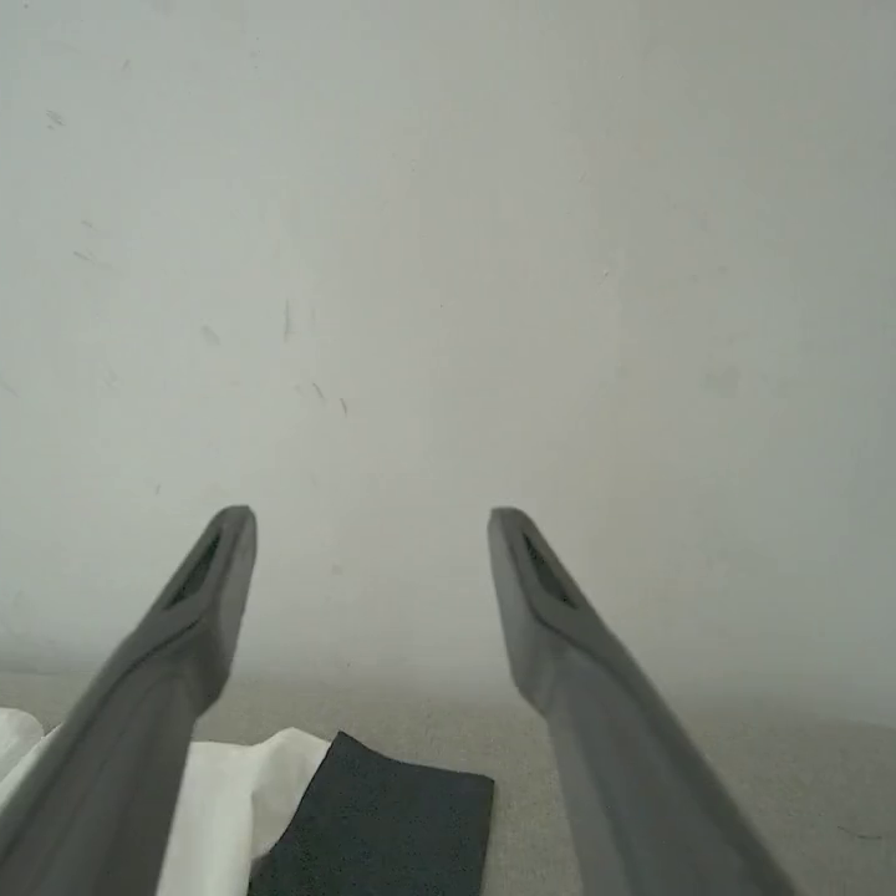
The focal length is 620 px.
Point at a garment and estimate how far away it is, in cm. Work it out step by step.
Location: (355, 809)
Edge pixels: (294, 813), (492, 813)
Size in pixels = 492 - 294 = 198 px
Real size ≈ 10.9 cm
Distance from the camera = focal length * real size / size in pixels = 620 * 10.9 / 198 = 34.1 cm
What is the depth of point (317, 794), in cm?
34.6
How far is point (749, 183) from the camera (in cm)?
34.9
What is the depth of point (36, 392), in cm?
50.8
